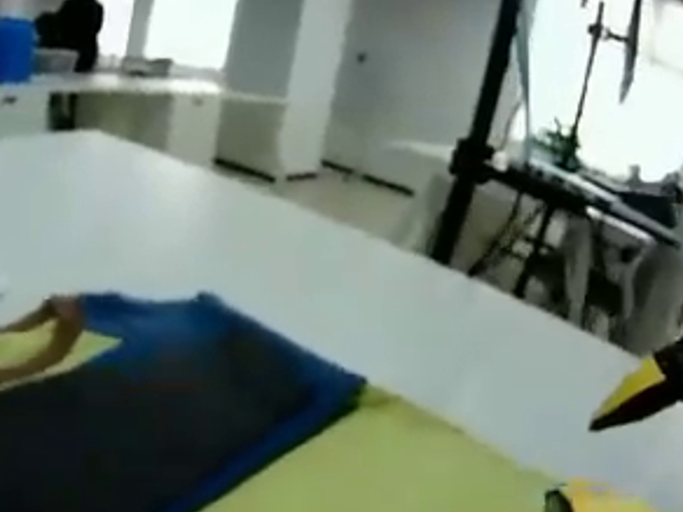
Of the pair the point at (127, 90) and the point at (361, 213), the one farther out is the point at (361, 213).
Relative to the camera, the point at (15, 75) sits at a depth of 194 centimetres.
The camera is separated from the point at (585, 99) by 148 centimetres.
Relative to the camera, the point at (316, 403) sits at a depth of 28 centimetres.
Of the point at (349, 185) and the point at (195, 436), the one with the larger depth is the point at (349, 185).
